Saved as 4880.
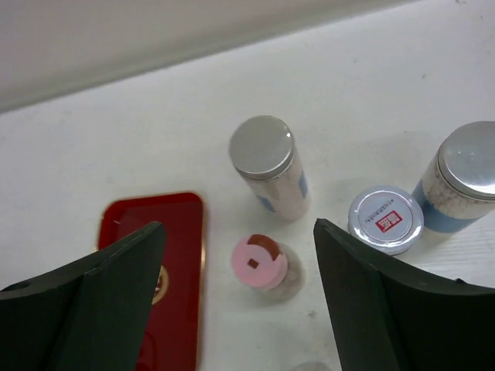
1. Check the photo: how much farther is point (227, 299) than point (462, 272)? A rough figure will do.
The range offset of point (227, 299) beyond point (462, 272) is 2 inches.
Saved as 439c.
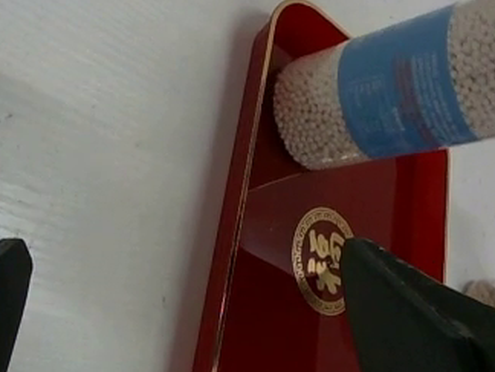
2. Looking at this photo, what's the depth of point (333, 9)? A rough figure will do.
From where the picture was taken, point (333, 9) is about 14 inches away.
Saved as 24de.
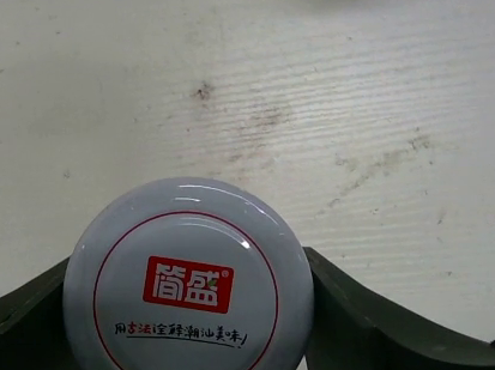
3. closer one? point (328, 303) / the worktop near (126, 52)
Between the worktop near (126, 52) and point (328, 303), the nearer to the camera turns out to be point (328, 303).
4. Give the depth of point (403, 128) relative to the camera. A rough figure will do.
Point (403, 128) has a depth from the camera of 8 inches.
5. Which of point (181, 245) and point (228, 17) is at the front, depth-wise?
Point (181, 245) and point (228, 17) differ in depth, and the closer of them is point (181, 245).
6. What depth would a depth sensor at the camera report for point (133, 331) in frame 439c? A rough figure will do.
Point (133, 331) in frame 439c lies at roughly 9 inches from the camera.
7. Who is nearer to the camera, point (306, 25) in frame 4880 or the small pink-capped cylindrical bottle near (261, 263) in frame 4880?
Checking point (306, 25) in frame 4880 against the small pink-capped cylindrical bottle near (261, 263) in frame 4880, the one with less depth is the small pink-capped cylindrical bottle near (261, 263) in frame 4880.
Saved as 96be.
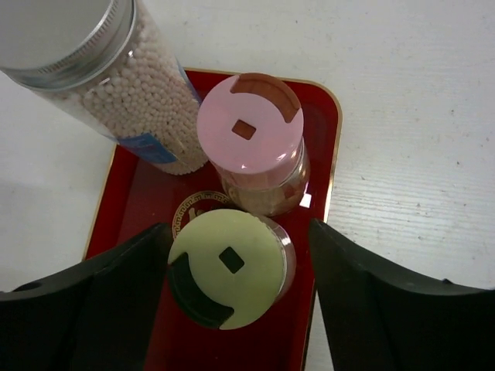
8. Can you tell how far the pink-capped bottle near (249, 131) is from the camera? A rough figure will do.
The pink-capped bottle near (249, 131) lies at roughly 5 inches from the camera.
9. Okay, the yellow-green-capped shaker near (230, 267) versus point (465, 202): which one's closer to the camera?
Between the yellow-green-capped shaker near (230, 267) and point (465, 202), the one closer to the camera is the yellow-green-capped shaker near (230, 267).
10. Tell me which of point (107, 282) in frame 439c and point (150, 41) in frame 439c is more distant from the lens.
Between point (107, 282) in frame 439c and point (150, 41) in frame 439c, the object deeper in the scene is point (150, 41) in frame 439c.
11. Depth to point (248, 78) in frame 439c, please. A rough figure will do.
Point (248, 78) in frame 439c is at a depth of 11 inches.
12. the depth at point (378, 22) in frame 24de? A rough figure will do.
Looking through the camera, point (378, 22) in frame 24de is about 8 inches away.
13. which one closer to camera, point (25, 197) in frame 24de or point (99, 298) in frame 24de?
Checking point (25, 197) in frame 24de against point (99, 298) in frame 24de, the one with less depth is point (99, 298) in frame 24de.
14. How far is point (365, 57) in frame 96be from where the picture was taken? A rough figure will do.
Measured from the camera, point (365, 57) in frame 96be is 10 inches away.
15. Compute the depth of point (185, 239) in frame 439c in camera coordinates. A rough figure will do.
The depth of point (185, 239) in frame 439c is 10 inches.
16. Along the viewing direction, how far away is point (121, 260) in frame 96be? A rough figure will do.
The range from the camera to point (121, 260) in frame 96be is 4 inches.
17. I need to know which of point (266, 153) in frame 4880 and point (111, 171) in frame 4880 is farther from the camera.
Of point (266, 153) in frame 4880 and point (111, 171) in frame 4880, the more remote from the camera is point (111, 171) in frame 4880.
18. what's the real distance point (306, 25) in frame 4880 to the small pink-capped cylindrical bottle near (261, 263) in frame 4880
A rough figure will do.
Taking depth into account, point (306, 25) in frame 4880 and the small pink-capped cylindrical bottle near (261, 263) in frame 4880 are 16 inches apart.
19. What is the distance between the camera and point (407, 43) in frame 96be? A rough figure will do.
The picture puts point (407, 43) in frame 96be at a depth of 10 inches.
